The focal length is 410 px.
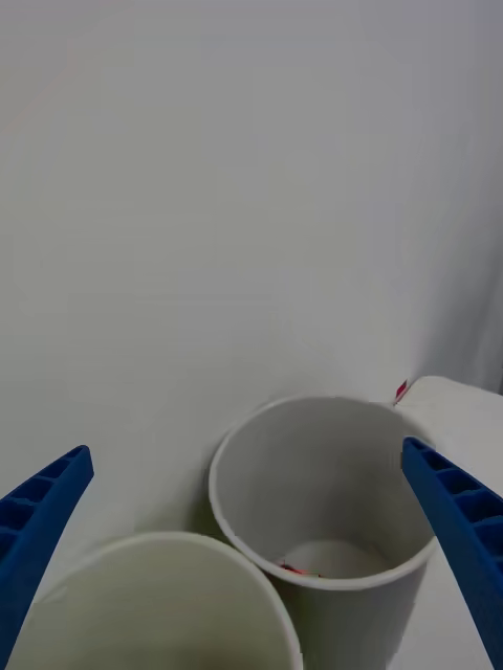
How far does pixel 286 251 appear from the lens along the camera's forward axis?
1.338ft

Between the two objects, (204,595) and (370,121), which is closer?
(204,595)

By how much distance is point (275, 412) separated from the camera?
1.457ft

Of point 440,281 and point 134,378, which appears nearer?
point 134,378

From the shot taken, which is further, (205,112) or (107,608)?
(107,608)

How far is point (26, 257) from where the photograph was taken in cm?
23.9

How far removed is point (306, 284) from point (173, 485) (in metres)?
0.244

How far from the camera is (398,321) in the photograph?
0.652 metres

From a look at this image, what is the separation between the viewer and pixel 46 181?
23.6 centimetres

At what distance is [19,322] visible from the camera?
24.4 cm

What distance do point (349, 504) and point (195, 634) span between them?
0.225 m

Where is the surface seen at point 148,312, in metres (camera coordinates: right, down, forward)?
(-0.076, -0.019, 0.308)

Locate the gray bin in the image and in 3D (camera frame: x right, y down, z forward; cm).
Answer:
(324, 491), at (9.0, 18.7, 49.6)

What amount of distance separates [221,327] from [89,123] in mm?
187

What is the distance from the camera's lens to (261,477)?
17.75 inches

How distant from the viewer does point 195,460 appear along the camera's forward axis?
392mm

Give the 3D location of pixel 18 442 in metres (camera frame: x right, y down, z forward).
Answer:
(-0.148, 0.067, 0.260)

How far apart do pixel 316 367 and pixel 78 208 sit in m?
0.340
